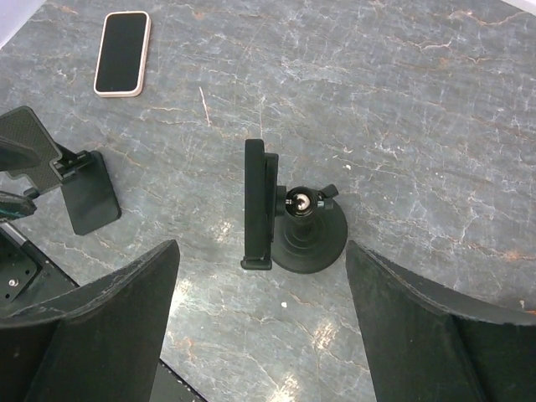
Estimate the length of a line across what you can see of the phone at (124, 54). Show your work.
Physical span ≈ 8.2 cm
Endpoints: (98, 51), (147, 57)
Span in the image = √((147 - 98)² + (57 - 51)²) = 49 px
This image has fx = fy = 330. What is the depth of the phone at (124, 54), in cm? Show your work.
Depth = focal length × physical span / span in the image = 330 × 8.2 / 49 = 55.2 cm
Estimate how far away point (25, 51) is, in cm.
55.1
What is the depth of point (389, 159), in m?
0.45
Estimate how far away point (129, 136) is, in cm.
49.4
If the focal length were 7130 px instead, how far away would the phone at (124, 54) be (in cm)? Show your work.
Depth = focal length × physical span / span in the image = 7130 × 8.2 / 49 = 1193.2 cm
